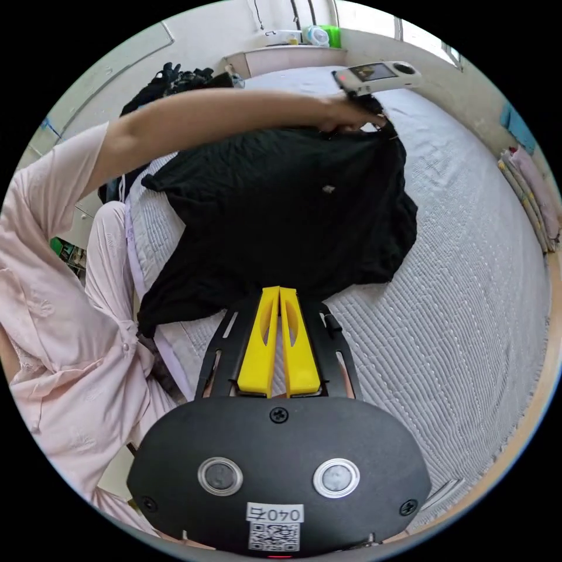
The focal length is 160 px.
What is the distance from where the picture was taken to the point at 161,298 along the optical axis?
22.4cm

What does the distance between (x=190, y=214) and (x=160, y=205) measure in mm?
141

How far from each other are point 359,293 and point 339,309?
3.7cm

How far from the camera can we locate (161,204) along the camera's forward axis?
0.981 feet

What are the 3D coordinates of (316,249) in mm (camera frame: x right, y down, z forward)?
(47, -50, 215)

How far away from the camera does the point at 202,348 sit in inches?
8.74

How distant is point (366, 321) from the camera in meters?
0.200

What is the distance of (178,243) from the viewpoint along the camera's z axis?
0.815 ft

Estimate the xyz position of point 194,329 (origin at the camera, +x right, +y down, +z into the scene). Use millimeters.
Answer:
(-137, 66, 230)

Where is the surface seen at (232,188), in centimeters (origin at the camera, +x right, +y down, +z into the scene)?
(-9.0, -18.0, 26.0)

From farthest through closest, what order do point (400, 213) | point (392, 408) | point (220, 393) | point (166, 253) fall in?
point (166, 253) → point (400, 213) → point (392, 408) → point (220, 393)

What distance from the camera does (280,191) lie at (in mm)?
246

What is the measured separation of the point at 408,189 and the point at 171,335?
1.719 feet

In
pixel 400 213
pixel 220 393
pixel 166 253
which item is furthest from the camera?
pixel 166 253

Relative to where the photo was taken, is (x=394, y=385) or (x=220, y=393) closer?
(x=220, y=393)

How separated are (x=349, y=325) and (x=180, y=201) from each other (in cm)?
38.6

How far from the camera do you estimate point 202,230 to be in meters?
0.249

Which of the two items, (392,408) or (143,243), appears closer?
(392,408)

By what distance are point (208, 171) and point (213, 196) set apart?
0.090 meters

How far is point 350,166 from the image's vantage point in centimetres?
24.0

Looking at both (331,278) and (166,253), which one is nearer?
(331,278)

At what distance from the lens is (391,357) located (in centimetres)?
18.3

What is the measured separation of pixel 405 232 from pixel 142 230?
21.44 inches
